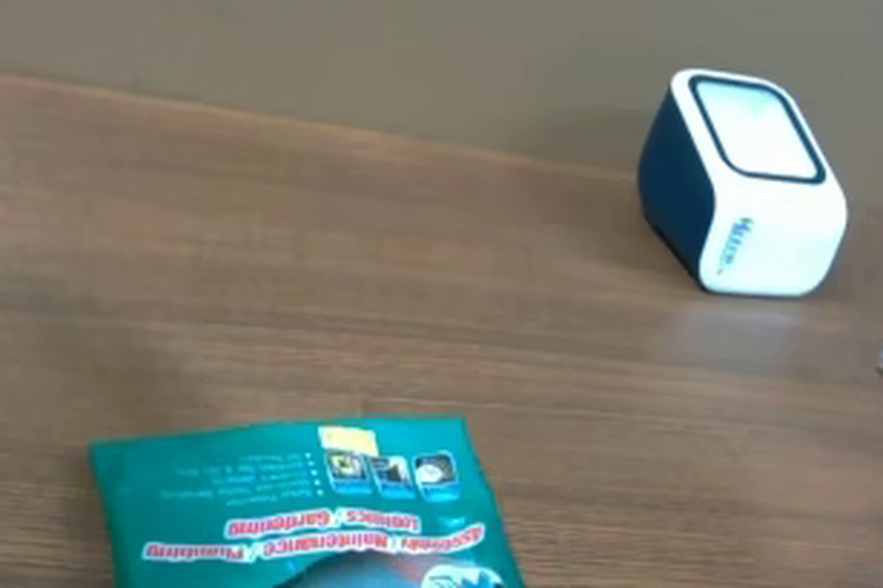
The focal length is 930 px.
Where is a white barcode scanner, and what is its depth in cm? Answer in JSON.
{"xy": [735, 176], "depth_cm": 50.9}
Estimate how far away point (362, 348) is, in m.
0.420
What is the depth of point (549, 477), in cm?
37.6
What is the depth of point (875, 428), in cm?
45.7
